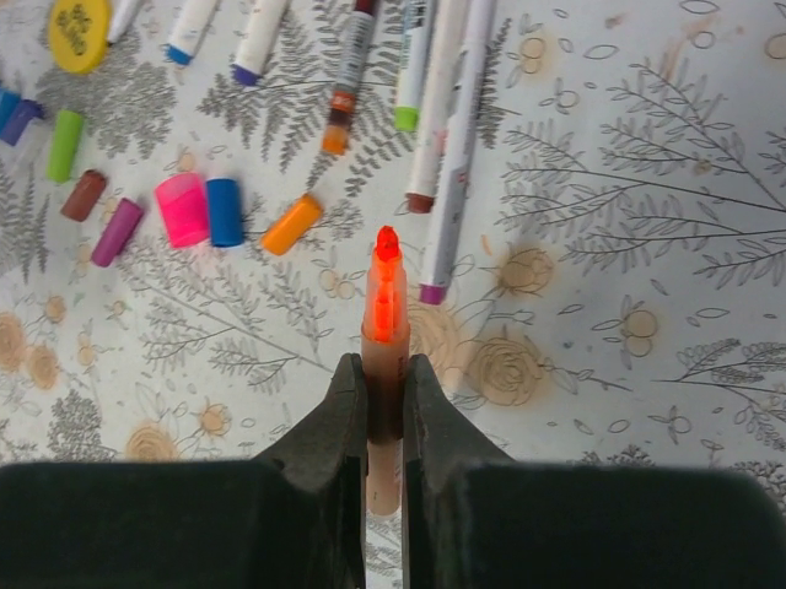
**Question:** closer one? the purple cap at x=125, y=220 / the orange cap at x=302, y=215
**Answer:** the orange cap

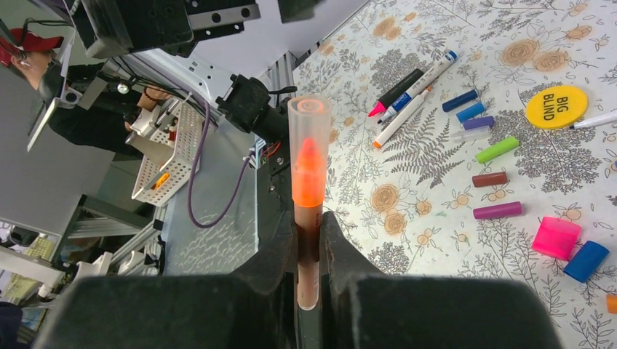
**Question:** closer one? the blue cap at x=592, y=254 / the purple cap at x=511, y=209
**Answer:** the blue cap

